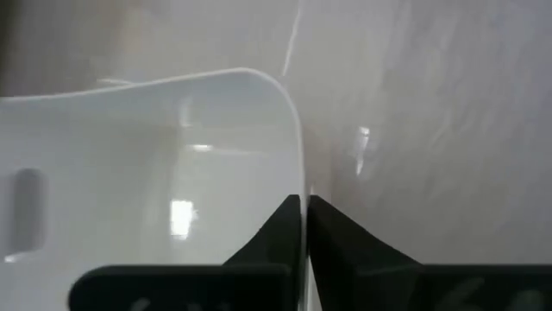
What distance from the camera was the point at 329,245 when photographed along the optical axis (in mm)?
72

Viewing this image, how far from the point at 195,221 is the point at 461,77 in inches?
9.67

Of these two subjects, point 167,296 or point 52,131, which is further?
point 52,131

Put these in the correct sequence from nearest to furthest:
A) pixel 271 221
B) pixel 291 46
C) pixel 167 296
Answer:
pixel 167 296 < pixel 271 221 < pixel 291 46

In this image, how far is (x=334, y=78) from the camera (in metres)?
0.242

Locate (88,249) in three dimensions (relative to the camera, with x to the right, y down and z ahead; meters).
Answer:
(-0.143, 0.068, 0.208)

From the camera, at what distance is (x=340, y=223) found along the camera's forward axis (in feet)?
0.261

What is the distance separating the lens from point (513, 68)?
0.225 meters

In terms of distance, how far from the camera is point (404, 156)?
0.767 ft

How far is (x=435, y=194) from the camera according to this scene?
9.07 inches

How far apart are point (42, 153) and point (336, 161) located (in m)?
0.220

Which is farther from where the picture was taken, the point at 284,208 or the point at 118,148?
the point at 118,148

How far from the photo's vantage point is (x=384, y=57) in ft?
0.778

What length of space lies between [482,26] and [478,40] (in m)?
0.012

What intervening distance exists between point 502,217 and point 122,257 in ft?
0.993

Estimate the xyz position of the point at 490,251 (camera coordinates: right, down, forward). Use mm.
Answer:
(172, 76, 225)

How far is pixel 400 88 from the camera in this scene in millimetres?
235

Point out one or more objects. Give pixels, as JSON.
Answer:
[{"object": "wall", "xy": [301, 176]}]
